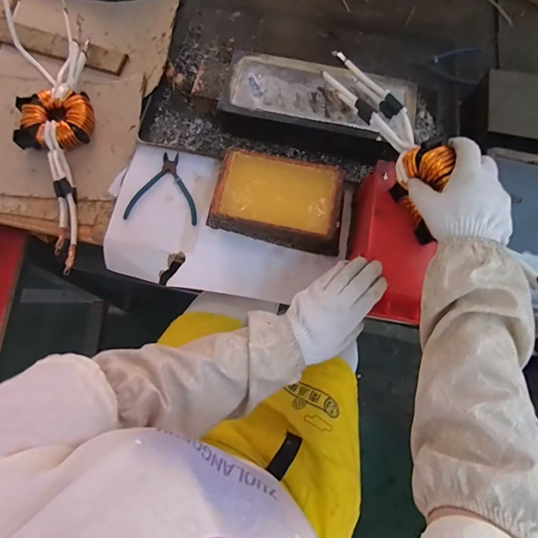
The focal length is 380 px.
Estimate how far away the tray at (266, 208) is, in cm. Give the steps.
Edges: (213, 191), (341, 214)
True size across the line of sight ≈ 22.2 cm
Apparent size = √((341 - 213)² + (214 - 191)²) = 130 px
Distance from the camera = focal length · true size / apparent size = 380 · 22.2 / 130 = 64.9 cm
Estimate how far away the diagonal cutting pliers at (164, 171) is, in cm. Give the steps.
Edges: (122, 215), (197, 215)
True size across the line of sight ≈ 13.4 cm
Apparent size = 197 - 122 = 75 px
Distance from the camera = focal length · true size / apparent size = 380 · 13.4 / 75 = 67.9 cm
